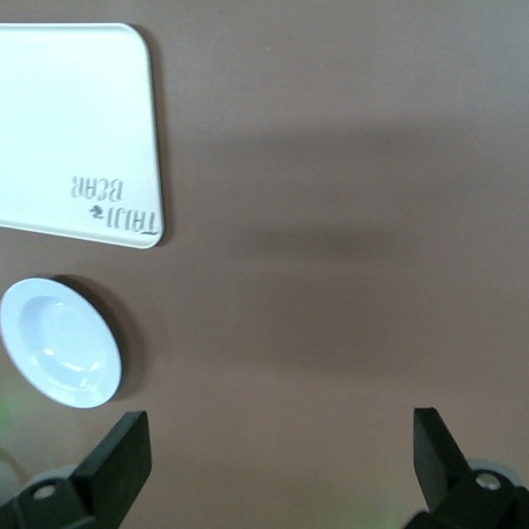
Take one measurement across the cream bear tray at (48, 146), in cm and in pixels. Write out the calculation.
Actual span ≈ 27.3 cm
Opposite edges: (51, 24), (51, 233)
Span in pixels = 233 − 24 = 209 px
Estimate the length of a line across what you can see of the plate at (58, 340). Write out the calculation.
Actual span ≈ 22.0 cm
Opposite edges: (10, 287), (108, 398)
Span in pixels = √((108 − 10)² + (398 − 287)²) = 148 px
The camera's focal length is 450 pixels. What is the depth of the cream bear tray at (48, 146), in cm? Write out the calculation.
Depth = focal length × actual span / span in pixels = 450 × 27.3 / 209 = 58.8 cm
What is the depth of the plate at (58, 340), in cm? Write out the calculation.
Depth = focal length × actual span / span in pixels = 450 × 22.0 / 148 = 66.9 cm
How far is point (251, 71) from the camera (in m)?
0.476
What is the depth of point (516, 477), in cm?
54.0
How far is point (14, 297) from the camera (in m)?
0.667
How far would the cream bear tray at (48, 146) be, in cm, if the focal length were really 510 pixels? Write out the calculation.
Depth = focal length × actual span / span in pixels = 510 × 27.3 / 209 = 66.6 cm
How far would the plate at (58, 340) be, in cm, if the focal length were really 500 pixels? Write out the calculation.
Depth = focal length × actual span / span in pixels = 500 × 22.0 / 148 = 74.3 cm
